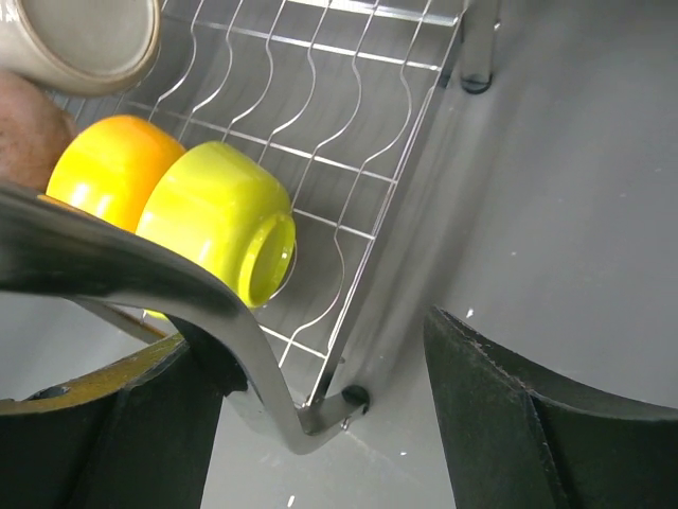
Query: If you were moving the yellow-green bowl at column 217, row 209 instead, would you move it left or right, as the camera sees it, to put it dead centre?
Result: Right
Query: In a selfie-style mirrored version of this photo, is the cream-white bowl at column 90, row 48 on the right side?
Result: Yes
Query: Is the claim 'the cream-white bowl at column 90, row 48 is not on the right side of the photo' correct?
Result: Yes
